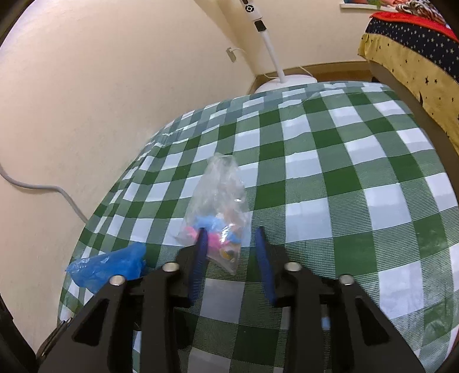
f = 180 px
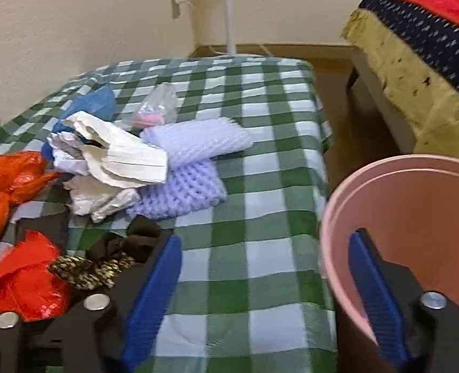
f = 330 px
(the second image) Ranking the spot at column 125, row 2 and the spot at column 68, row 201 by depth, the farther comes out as the spot at column 125, row 2.
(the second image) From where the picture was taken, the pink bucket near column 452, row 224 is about thirty-two centimetres away.
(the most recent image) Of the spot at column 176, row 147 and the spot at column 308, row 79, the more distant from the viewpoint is the spot at column 308, row 79.
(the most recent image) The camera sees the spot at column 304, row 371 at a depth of sixteen centimetres.
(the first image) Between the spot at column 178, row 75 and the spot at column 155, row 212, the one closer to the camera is the spot at column 155, row 212.
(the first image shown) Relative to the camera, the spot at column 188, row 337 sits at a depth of ten centimetres.
